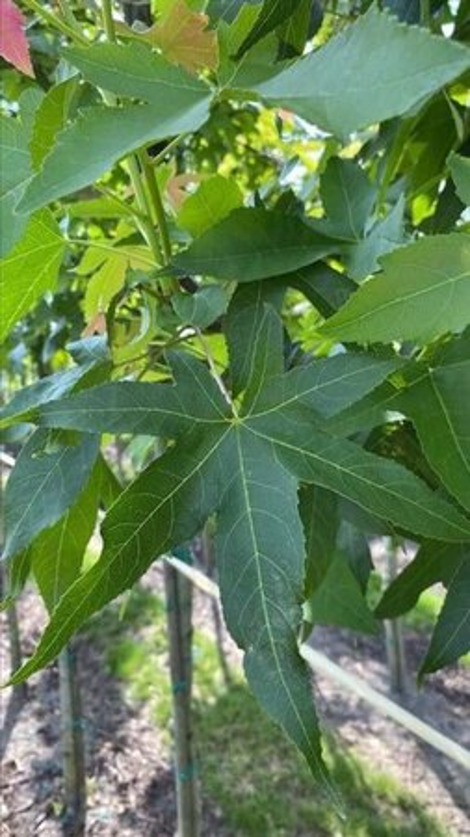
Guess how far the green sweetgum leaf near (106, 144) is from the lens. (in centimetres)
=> 44.7 centimetres.
